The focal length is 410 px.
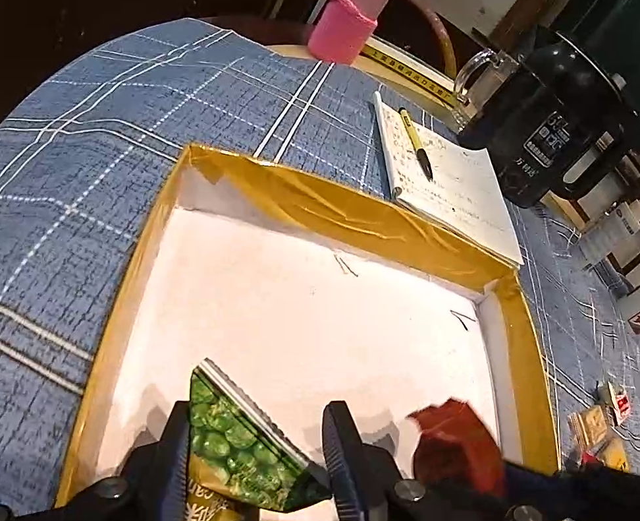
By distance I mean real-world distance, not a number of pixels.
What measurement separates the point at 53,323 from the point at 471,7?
1.803 meters

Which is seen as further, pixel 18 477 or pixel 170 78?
pixel 170 78

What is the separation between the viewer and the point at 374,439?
0.185m

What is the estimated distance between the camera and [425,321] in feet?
0.810

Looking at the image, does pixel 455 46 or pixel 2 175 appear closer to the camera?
pixel 2 175

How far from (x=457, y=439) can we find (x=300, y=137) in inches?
10.37

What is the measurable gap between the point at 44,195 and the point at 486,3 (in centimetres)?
175.8

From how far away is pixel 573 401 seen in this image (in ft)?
1.060

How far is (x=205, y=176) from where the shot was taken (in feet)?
0.667

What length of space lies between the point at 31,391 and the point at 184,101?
24.1 centimetres

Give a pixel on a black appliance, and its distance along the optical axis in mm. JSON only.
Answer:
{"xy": [552, 121], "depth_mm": 428}

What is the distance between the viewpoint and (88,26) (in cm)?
91.1

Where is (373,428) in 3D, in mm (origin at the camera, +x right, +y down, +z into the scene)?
(28, 82, 189)

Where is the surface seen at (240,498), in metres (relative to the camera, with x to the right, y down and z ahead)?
(-0.021, 0.067, 0.099)

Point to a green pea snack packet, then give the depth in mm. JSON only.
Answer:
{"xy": [243, 458], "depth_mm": 103}

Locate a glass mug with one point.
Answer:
(483, 78)

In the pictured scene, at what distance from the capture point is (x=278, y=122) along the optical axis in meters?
0.327

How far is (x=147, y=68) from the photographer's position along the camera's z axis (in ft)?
1.076

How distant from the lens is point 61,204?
0.185 metres

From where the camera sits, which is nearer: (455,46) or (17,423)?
(17,423)
